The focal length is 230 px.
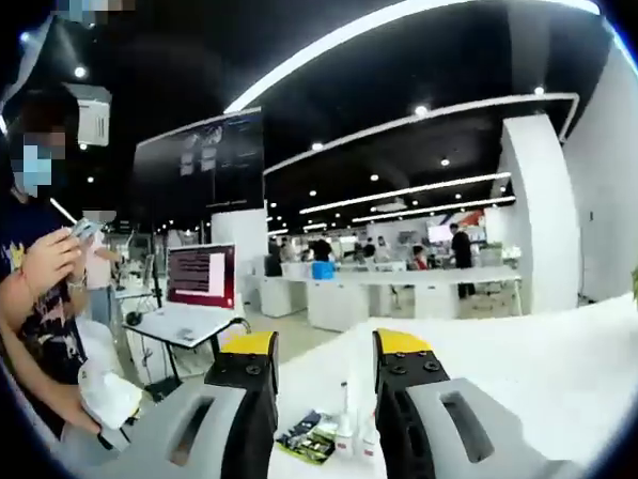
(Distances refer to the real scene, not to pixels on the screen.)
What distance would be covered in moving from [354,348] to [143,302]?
1304mm

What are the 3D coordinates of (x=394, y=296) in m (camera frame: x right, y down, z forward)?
(1.442, 1.102, 4.055)

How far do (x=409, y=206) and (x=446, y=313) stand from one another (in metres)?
3.41

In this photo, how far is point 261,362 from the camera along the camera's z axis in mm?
76

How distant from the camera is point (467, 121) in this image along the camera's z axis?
227.0 centimetres

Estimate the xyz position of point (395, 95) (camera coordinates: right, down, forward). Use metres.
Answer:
(0.855, -1.611, 2.054)

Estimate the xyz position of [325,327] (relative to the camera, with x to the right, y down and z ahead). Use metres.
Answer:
(0.085, 1.245, 3.017)

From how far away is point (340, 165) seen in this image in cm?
385.9

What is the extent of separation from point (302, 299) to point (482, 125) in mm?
4201

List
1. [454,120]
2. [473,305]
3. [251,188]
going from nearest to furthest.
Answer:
[251,188]
[454,120]
[473,305]

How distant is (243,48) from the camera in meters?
1.30

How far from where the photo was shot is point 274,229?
5.02 metres

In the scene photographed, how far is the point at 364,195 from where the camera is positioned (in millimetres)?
4655

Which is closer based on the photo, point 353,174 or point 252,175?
point 252,175

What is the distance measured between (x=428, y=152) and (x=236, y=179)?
11.616 ft

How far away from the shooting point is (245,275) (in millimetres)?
4415

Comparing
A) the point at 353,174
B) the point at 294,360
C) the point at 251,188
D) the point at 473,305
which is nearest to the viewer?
the point at 251,188

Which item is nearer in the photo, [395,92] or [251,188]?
[251,188]

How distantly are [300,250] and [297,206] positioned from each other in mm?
972

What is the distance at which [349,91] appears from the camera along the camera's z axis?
80.51 inches

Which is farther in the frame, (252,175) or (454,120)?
(454,120)

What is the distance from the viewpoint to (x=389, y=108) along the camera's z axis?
229.1 centimetres

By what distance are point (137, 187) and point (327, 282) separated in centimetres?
258.2
